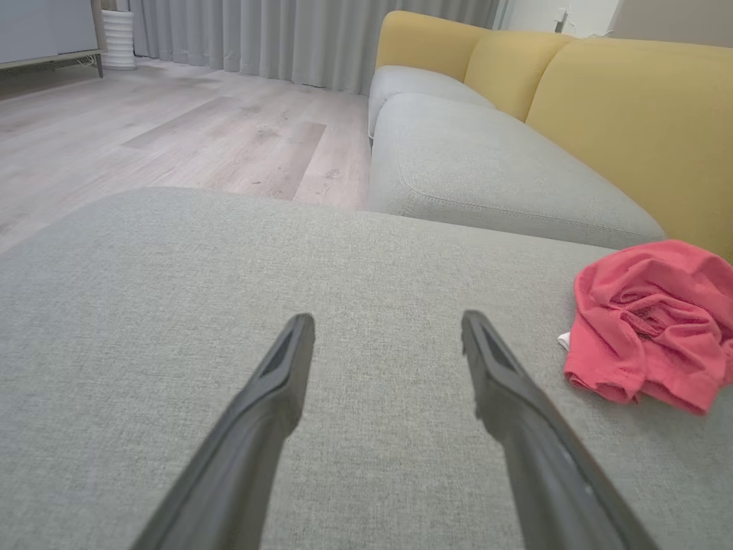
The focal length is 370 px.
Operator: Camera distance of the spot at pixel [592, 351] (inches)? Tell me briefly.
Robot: Measured from the camera, the spot at pixel [592, 351] is 9.5in away.
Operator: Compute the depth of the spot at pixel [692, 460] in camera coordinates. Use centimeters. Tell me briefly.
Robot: The spot at pixel [692, 460] has a depth from the camera of 20.2cm.
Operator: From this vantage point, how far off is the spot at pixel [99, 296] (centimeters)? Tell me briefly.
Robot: The depth of the spot at pixel [99, 296] is 26.5cm.
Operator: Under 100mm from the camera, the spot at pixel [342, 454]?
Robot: No
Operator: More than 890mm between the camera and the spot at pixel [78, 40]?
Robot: Yes
